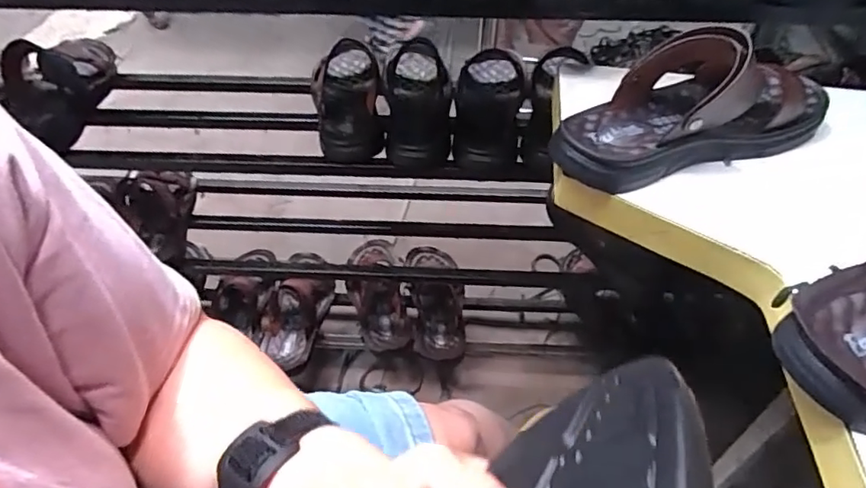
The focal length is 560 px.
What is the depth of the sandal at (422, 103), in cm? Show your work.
Edge pixels: (419, 37), (419, 170)
Actual size: about 19.2 cm
Size in the image = 170 - 37 = 133 px
Distance from the camera = focal length * actual size / size in the image = 560 * 19.2 / 133 = 80.8 cm
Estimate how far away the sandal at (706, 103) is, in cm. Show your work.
Edge pixels: (549, 155), (820, 85)
Actual size: about 24.9 cm
Size in the image = sqrt((820 - 549)^2 + (155 - 85)^2) = 280 px
Distance from the camera = focal length * actual size / size in the image = 560 * 24.9 / 280 = 49.8 cm
